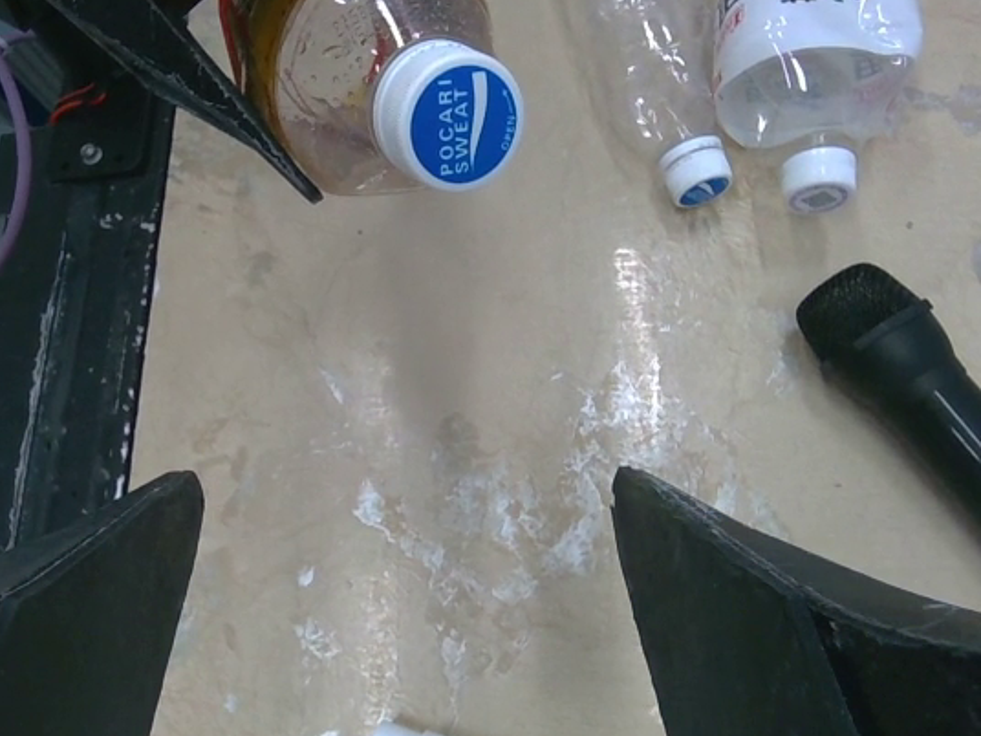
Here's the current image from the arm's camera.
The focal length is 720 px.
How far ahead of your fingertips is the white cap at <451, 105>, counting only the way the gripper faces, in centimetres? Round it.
6 centimeters
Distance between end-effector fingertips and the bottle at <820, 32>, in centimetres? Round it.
30 centimeters
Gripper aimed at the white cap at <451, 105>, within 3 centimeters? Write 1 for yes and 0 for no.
0
